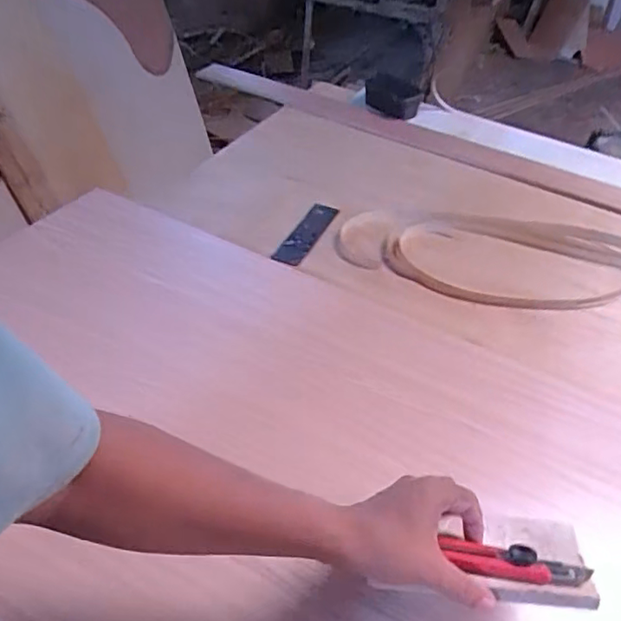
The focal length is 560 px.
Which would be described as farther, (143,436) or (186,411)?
(186,411)

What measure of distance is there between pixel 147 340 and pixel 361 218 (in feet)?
1.527

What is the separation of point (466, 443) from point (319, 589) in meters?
0.261

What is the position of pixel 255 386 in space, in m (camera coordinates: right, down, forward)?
(-0.074, 0.103, 0.760)

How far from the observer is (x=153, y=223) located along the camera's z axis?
1.007m

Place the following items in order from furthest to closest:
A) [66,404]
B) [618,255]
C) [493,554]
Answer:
[618,255], [493,554], [66,404]

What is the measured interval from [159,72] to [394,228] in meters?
1.853

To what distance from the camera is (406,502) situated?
46.2 centimetres

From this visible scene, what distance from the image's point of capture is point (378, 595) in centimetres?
54.9

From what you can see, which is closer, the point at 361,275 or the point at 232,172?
the point at 361,275

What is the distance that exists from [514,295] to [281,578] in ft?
1.950

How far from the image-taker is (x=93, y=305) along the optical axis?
2.926ft

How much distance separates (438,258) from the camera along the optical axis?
0.969 meters

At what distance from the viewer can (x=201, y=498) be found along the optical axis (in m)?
0.422

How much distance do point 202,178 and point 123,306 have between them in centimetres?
37.5

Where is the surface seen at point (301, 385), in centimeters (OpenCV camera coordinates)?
(-1.2, 10.2, 76.1)

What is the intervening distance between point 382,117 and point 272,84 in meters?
0.297

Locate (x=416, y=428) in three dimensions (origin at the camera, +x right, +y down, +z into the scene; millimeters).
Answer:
(134, 149, 712)

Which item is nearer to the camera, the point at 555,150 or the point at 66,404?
the point at 66,404

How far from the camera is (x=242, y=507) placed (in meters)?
0.429

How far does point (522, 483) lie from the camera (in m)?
0.663

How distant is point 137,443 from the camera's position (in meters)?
0.414

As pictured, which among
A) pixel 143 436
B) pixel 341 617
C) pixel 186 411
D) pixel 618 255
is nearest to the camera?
pixel 143 436
